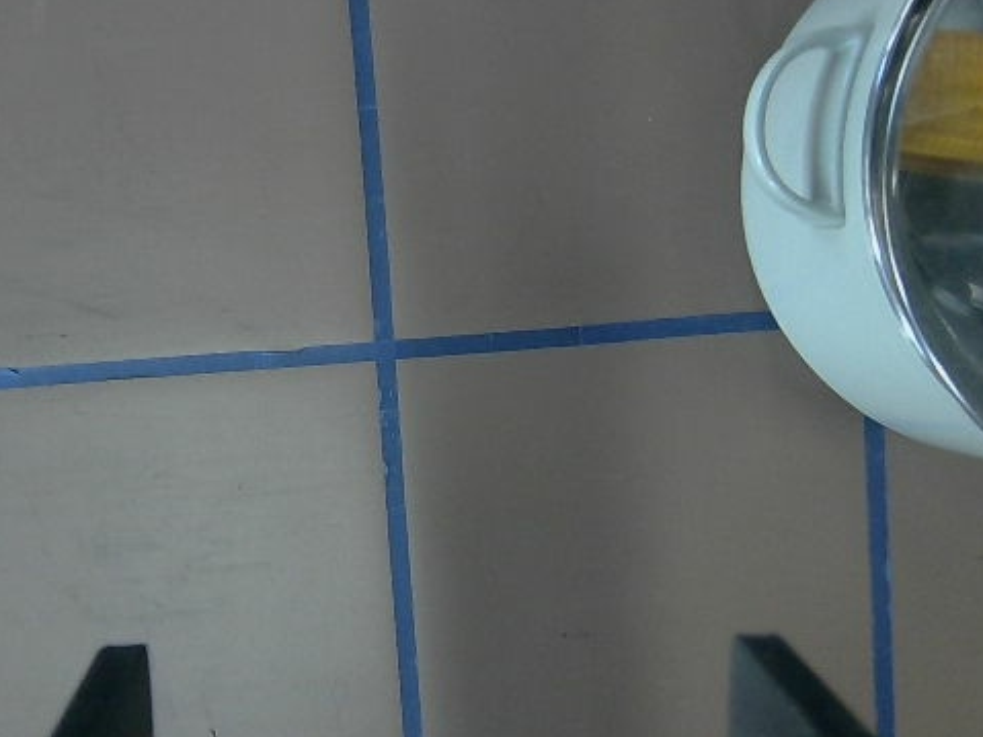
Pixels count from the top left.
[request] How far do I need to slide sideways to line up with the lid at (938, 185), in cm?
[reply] 23.6 centimeters to the right
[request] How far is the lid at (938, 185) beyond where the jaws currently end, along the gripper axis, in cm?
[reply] around 25.5 centimeters
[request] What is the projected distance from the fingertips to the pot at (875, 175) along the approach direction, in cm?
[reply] around 18.1 centimeters
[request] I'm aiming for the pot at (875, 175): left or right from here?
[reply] right
